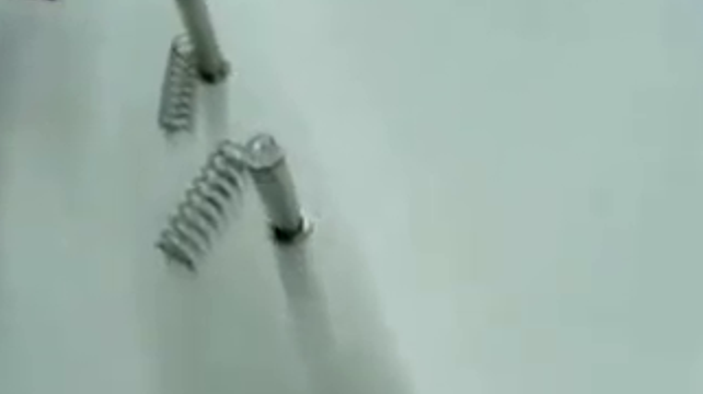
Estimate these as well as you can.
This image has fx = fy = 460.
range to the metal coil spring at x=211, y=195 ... 17.9 cm.
